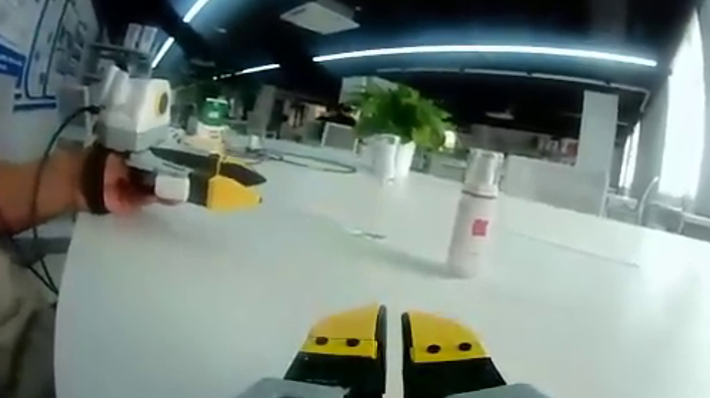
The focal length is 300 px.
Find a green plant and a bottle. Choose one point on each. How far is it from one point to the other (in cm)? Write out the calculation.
Green plant: at (396, 111), depth: about 92.1 cm
Bottle: at (476, 213), depth: about 26.7 cm
Offset in the image plane: about 22.3 cm
Depth offset = 92.1 - 26.7 = 65.4 cm
Total distance = sqrt(offset in the image plane^2 + depth offset^2) = sqrt(22.3^2 + 65.4^2) = 69.1 cm
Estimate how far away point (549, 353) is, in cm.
15.4
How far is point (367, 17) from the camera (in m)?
3.654
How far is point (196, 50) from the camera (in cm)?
427.5
